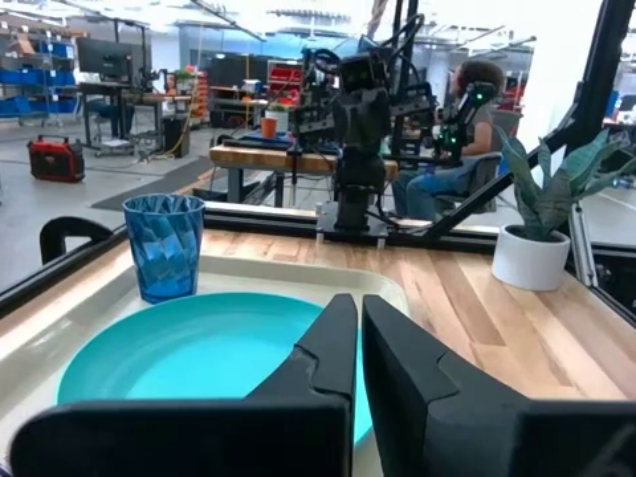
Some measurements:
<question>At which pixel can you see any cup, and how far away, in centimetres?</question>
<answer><164, 245>, 47.6 centimetres</answer>
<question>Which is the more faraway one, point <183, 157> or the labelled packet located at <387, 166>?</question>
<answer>This image doesn't seem to have a labelled packet in it.</answer>
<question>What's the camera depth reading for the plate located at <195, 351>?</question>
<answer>Somewhere near 40.3 centimetres.</answer>
